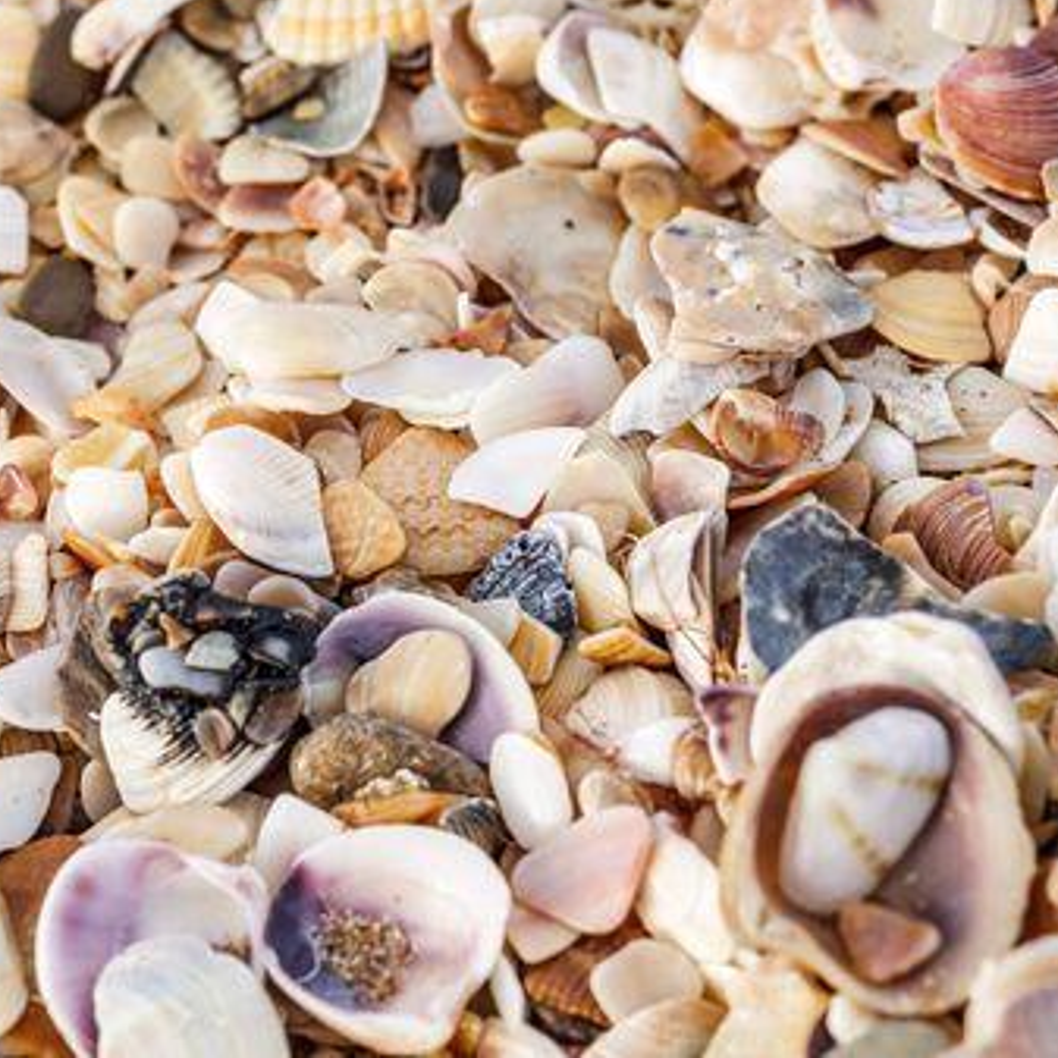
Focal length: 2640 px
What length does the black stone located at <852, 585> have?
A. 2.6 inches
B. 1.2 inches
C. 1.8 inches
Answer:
B
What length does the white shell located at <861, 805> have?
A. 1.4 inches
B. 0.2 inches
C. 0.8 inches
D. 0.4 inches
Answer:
C
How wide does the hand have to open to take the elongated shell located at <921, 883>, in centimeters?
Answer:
2.6 centimeters
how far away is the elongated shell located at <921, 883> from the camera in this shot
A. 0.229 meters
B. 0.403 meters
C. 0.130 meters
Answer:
A
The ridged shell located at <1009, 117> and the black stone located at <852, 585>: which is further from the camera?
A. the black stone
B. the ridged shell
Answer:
B
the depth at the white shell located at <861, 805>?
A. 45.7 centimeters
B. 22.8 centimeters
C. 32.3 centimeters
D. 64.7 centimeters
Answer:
B
